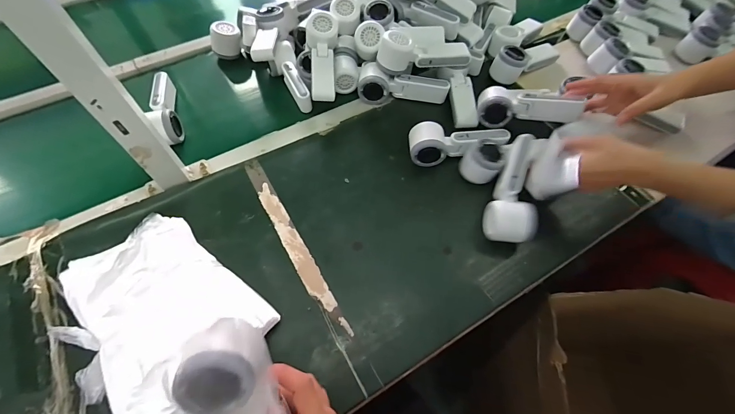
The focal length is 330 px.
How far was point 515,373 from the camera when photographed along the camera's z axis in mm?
685

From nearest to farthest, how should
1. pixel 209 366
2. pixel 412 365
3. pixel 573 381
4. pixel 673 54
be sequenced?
pixel 209 366
pixel 412 365
pixel 673 54
pixel 573 381

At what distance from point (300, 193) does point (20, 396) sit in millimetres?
414

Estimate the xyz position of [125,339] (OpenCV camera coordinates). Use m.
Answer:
(-0.271, 0.148, 0.372)

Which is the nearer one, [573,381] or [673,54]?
[673,54]

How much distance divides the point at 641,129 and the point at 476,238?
0.36 m

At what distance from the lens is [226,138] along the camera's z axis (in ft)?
2.15

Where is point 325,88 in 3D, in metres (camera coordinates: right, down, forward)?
(-0.074, -0.208, 0.585)

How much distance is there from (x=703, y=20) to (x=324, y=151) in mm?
849

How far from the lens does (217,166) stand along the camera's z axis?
0.55 meters

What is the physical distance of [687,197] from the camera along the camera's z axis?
1.613 feet

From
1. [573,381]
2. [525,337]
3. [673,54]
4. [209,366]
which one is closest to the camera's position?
[209,366]

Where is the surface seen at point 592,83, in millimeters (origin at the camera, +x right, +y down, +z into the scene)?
(361, -198, 533)

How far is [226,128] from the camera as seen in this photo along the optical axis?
0.67 m

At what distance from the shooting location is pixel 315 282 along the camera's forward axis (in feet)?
1.52

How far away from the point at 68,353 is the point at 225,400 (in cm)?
29.4

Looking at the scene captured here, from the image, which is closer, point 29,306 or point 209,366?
point 209,366

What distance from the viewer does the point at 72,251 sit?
465 mm

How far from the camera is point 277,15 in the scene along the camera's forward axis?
66.4 centimetres

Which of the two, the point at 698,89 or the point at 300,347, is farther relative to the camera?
the point at 698,89

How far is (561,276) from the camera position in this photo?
102.1 centimetres

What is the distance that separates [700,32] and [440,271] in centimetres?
75.4

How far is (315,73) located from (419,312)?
0.44 meters
